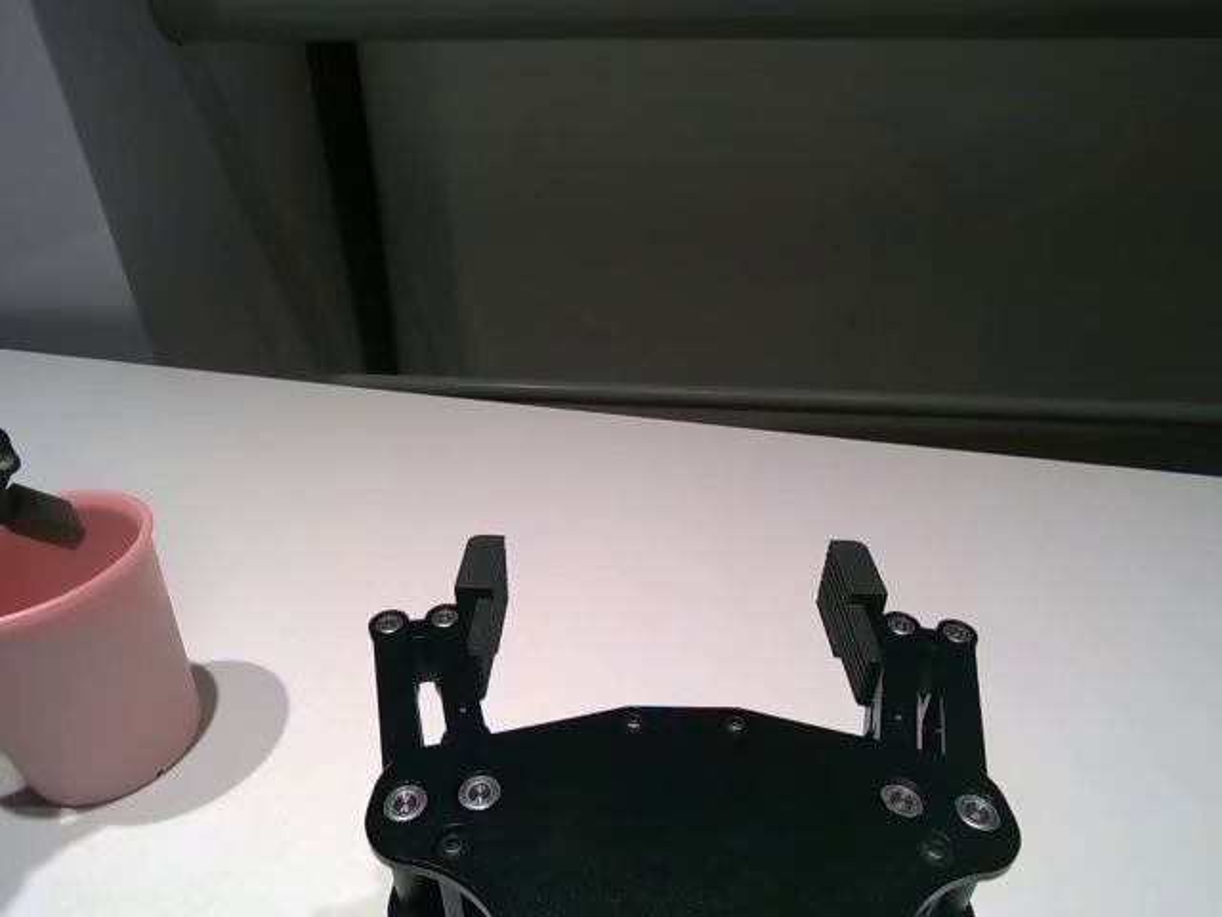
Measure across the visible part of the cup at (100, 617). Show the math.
True size: about 9.8 cm
Edge pixels: (100, 491), (100, 801)
Size in the image = 801 - 491 = 310 px
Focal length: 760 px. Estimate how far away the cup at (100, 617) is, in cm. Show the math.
Distance = focal length * true size / size in the image = 760 * 9.8 / 310 = 24.0 cm
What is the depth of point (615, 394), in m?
0.782
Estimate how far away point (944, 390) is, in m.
0.945
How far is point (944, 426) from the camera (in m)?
0.884
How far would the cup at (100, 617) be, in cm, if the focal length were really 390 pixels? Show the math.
Distance = focal length * true size / size in the image = 390 * 9.8 / 310 = 12.3 cm
